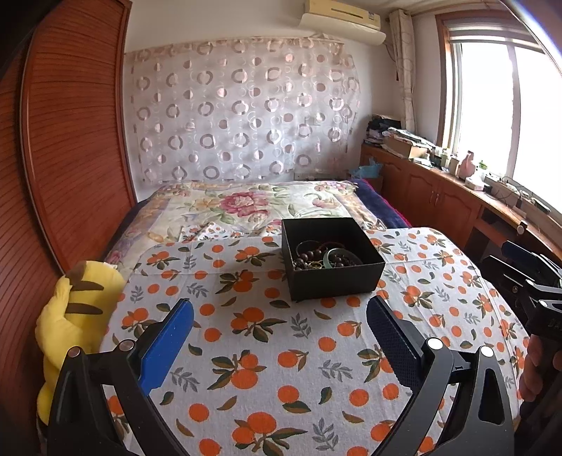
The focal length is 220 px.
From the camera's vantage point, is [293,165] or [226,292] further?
[293,165]

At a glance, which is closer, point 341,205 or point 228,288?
point 228,288

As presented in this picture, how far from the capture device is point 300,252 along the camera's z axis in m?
0.36

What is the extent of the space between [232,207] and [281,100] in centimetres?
130.5

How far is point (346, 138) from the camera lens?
200.2 centimetres

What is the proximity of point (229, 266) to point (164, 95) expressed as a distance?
6.721 feet

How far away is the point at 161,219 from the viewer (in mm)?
929

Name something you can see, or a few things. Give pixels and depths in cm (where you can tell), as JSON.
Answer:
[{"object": "wooden wardrobe", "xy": [63, 140]}, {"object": "green bangle", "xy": [337, 254]}, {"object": "wooden counter", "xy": [456, 196], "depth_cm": 105.4}, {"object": "black open box", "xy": [334, 276], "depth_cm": 26.3}, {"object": "orange-print cloth", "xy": [266, 350], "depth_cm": 22.1}, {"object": "yellow striped plush toy", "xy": [73, 315]}]

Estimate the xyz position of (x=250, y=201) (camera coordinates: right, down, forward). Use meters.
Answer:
(-0.165, -0.206, 1.187)

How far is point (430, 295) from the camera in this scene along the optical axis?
0.915ft

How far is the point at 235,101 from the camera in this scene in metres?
1.67

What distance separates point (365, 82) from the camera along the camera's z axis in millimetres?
1705

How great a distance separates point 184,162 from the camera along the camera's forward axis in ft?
6.17

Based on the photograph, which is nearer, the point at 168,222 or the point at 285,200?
the point at 168,222

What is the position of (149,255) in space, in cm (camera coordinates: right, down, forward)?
(-25.1, 3.1, 35.7)

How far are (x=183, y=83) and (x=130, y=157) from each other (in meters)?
0.91

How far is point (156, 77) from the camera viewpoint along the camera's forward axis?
1.34 metres

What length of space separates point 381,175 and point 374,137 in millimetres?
464
